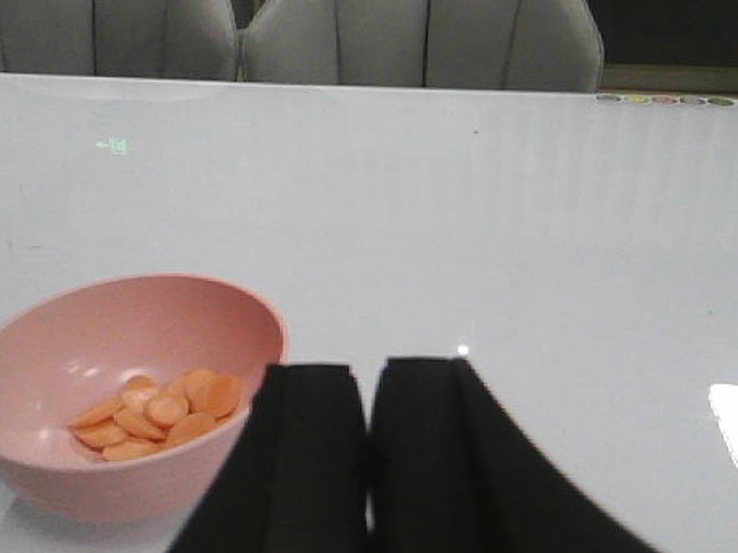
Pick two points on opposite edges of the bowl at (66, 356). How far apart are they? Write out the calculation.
Real size ≈ 12.4 cm
Edges: (38, 506), (176, 276)
Size in the image = √((176 - 38)² + (506 - 276)²) = 268 px
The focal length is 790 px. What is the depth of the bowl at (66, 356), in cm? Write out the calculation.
Depth = focal length × real size / size in the image = 790 × 12.4 / 268 = 36.6 cm
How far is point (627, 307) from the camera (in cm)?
48.1
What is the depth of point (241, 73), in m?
1.106
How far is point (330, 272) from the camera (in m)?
0.516
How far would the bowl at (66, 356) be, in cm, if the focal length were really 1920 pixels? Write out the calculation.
Depth = focal length × real size / size in the image = 1920 × 12.4 / 268 = 88.8 cm
